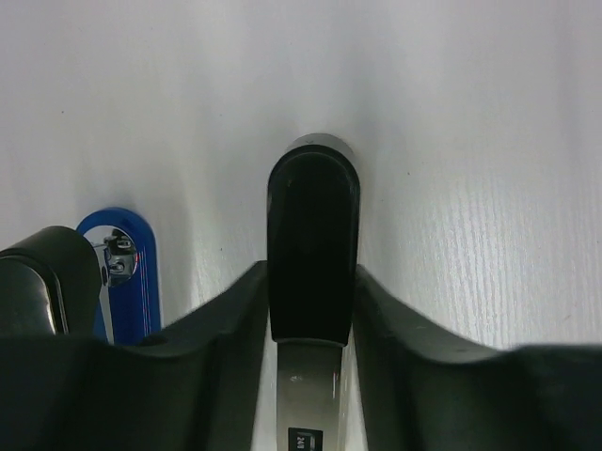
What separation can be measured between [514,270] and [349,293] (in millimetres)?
90

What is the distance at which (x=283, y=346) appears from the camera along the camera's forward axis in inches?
5.04

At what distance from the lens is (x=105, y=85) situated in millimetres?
164

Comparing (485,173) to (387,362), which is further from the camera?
(485,173)

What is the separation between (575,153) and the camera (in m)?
0.158

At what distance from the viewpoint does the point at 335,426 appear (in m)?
0.131

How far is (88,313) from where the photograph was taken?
0.419 ft

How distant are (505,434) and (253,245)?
0.140 metres

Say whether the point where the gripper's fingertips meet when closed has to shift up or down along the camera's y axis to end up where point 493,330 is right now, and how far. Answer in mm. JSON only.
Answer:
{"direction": "down", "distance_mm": 29}

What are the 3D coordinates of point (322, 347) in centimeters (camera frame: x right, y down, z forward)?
(0.6, 4.1, 12.6)

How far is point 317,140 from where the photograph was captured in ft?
0.451

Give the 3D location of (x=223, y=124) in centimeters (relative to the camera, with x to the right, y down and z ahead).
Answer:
(-3.7, -4.5, 16.3)

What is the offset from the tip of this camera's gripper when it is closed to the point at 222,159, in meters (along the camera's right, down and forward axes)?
(-0.038, -0.049, 0.015)

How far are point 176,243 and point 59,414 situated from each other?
0.144 m

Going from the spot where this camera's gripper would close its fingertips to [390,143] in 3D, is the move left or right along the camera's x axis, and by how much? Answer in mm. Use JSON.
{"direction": "right", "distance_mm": 36}

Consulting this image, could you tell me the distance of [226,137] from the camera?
0.163 m

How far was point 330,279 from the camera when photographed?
0.121 meters

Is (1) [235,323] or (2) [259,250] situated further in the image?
(2) [259,250]

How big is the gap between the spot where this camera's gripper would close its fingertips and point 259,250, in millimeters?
30

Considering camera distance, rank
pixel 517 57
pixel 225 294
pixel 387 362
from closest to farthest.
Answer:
pixel 387 362 → pixel 225 294 → pixel 517 57

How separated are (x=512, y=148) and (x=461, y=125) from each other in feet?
0.080

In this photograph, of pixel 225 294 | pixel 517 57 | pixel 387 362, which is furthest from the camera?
pixel 517 57

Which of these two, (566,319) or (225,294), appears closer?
(225,294)

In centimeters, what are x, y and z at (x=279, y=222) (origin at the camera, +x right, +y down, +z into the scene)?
(-0.8, -0.1, 11.9)

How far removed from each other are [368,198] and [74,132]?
13.7 centimetres

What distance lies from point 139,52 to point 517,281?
19.8 centimetres

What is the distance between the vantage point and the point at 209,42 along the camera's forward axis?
15.9cm
